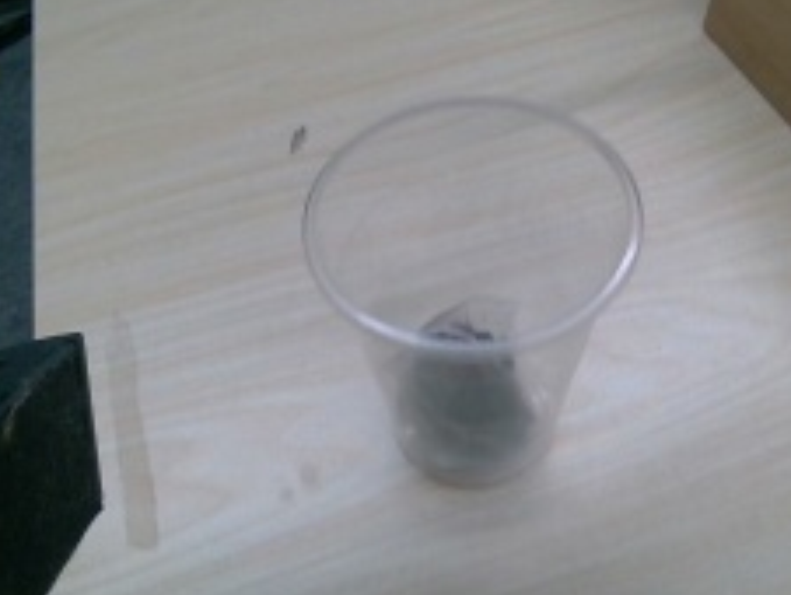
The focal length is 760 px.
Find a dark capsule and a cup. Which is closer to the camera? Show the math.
Dark capsule: pixel (460, 376), depth ≈ 15.4 cm
Cup: pixel (470, 278), depth ≈ 21.3 cm
Comparison: 15.4 < 21.3
Answer: dark capsule
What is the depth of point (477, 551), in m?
0.21
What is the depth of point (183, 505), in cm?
23.0
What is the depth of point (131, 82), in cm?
34.8
